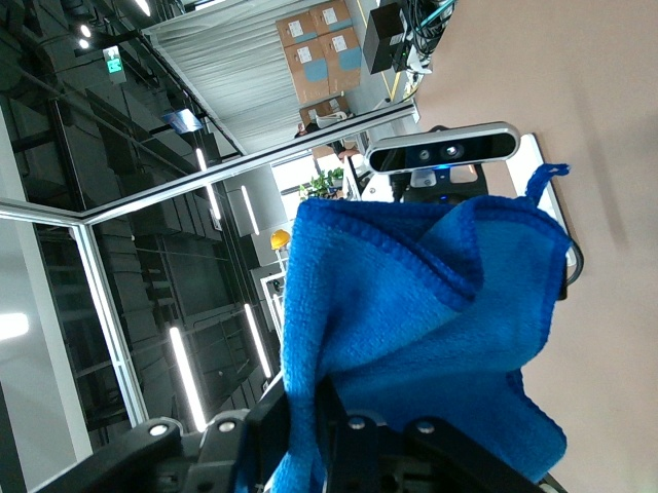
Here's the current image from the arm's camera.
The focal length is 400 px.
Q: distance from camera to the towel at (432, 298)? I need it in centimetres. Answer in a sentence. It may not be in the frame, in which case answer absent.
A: The towel at (432, 298) has a depth from the camera of 12.7 centimetres.
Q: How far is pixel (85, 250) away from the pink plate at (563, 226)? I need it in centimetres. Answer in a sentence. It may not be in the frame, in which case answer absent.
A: absent
